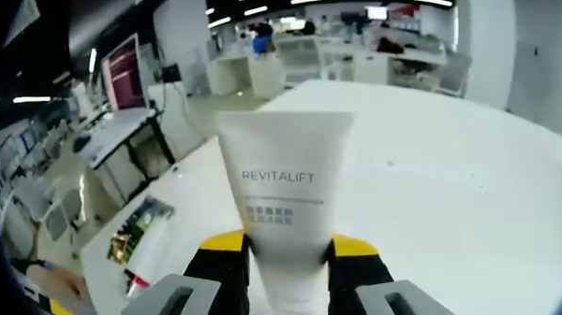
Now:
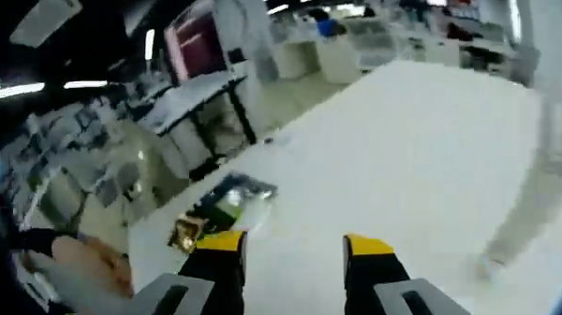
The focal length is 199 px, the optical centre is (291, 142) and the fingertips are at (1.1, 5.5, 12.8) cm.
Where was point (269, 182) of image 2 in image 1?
[170, 204]
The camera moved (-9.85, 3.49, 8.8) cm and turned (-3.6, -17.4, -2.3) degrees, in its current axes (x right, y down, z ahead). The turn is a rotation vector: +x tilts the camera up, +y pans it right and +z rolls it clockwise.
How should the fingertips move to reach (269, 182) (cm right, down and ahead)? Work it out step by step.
In image 1: (170, 204)
Lens distortion: too large to triangulate
Estimated depth ≈ 31.2 cm
Right of the camera = (x − centre x) × depth ÷ focal length = (269 − 291) × 31.2 ÷ 199 = -3.4 cm
Down from the camera = (y − centre y) × depth ÷ focal length = (182 − 142) × 31.2 ÷ 199 = 6.3 cm
Offset = (right, down, depth) − fingertips = (-3.4, 6.3, 31.2) − (1.1, 5.5, 12.8) = (-4.5, 0.8, 18.4) cm
Between the fingers? no
